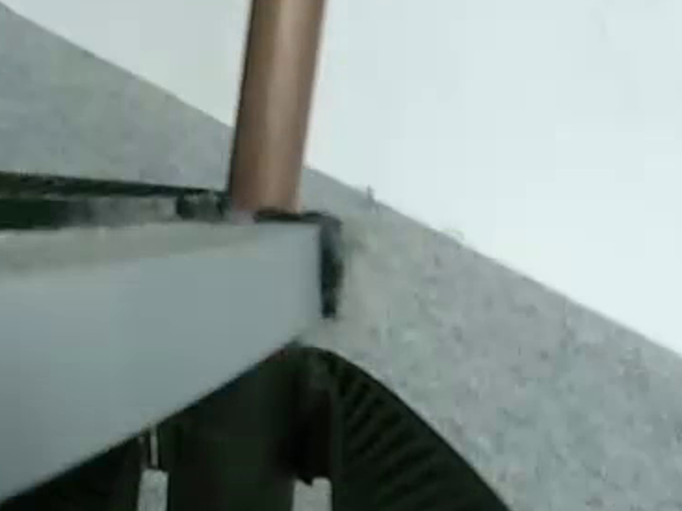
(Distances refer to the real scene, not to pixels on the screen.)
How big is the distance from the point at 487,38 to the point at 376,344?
187 millimetres

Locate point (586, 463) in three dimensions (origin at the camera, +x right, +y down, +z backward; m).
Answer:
(0.105, 0.089, -0.376)

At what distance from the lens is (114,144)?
527 millimetres

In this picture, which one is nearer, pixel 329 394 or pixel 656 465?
pixel 329 394

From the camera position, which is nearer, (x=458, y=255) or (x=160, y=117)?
(x=458, y=255)

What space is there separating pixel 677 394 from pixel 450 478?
38.1 centimetres

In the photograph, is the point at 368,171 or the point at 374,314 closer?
the point at 374,314

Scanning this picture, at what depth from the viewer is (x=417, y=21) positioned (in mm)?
486

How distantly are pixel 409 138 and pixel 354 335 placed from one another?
155mm

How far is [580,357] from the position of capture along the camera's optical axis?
45.0 centimetres

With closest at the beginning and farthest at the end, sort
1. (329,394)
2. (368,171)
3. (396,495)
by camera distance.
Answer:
1. (396,495)
2. (329,394)
3. (368,171)

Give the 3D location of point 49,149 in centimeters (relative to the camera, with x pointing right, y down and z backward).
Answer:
(-17.7, -6.4, -49.6)

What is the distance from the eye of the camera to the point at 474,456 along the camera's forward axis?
0.361m

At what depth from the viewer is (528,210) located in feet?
1.616

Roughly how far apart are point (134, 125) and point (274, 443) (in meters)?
0.471

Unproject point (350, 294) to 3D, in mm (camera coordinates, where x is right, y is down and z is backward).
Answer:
(5, 20, -444)

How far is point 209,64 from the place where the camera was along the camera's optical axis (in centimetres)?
57.3

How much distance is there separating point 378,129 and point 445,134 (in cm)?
4.5

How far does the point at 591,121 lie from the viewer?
458 millimetres

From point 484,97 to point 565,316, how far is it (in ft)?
0.432

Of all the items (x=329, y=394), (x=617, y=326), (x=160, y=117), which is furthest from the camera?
(x=160, y=117)

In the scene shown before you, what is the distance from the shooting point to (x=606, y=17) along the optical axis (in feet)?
1.431

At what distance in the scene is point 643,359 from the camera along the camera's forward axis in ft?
1.530
